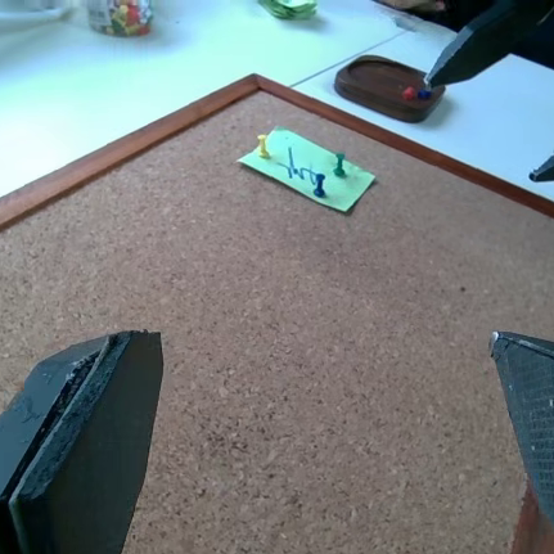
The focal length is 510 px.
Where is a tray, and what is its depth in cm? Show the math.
Pixel: (381, 94)
Opposite edges: (342, 69), (436, 106)
Size in the image = √((436 - 342)² + (106 - 69)²) = 101 px
Actual size ≈ 8.7 cm
Depth = focal length × actual size / size in the image = 510 × 8.7 / 101 = 43.9 cm
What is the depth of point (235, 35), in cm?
47.0
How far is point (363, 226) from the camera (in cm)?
29.9
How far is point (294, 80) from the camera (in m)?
0.42
